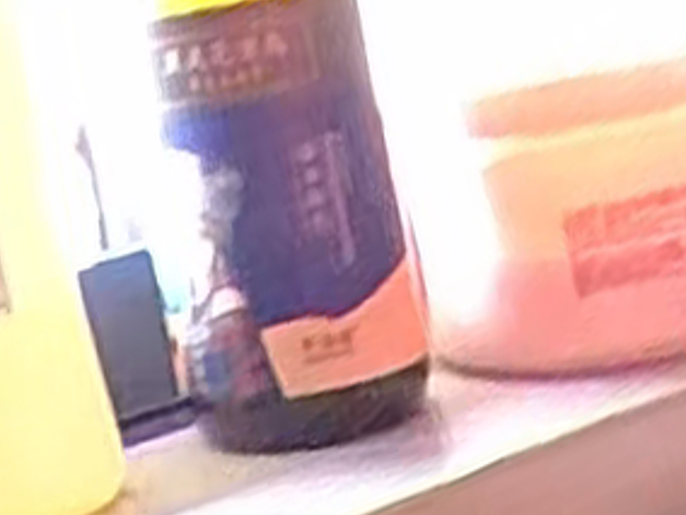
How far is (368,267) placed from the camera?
0.49 m

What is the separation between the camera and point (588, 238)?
49.9 centimetres

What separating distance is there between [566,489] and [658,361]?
0.219ft

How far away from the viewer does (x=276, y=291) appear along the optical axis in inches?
18.46

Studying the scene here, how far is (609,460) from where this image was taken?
46.4cm

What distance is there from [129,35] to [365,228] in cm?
9.7

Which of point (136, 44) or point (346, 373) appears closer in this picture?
point (346, 373)

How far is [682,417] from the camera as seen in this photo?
0.49 metres

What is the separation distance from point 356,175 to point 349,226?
0.01 meters

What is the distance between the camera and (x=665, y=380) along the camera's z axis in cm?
49.7

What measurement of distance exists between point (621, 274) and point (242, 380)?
0.11 meters

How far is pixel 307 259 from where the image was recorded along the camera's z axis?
1.549 ft

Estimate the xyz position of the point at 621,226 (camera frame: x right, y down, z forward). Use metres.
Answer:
(0.079, -0.009, 0.503)

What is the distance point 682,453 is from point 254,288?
123 millimetres

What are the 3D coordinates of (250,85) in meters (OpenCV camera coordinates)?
(-0.024, -0.045, 0.457)

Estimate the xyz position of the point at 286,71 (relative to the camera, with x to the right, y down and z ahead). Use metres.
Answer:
(-0.015, -0.050, 0.467)

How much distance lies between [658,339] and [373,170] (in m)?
0.10

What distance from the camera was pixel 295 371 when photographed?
46.8cm

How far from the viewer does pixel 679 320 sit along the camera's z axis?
50.9 cm

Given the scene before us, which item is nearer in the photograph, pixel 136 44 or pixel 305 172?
pixel 305 172

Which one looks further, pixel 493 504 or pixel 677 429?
pixel 677 429
